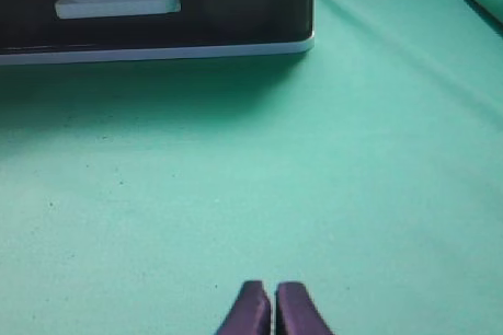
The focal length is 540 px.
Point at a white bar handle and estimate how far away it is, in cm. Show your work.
Position in the image: (159, 0)
Edge pixels: (55, 7), (179, 0)
Apparent size = sqrt((179 - 55)^2 + (7 - 0)^2) = 124 px
True size: about 10.0 cm
Depth = focal length * true size / apparent size = 540 * 10.0 / 124 = 43.5 cm
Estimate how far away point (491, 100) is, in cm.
40.2
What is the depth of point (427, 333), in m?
0.25
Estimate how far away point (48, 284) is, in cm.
29.1
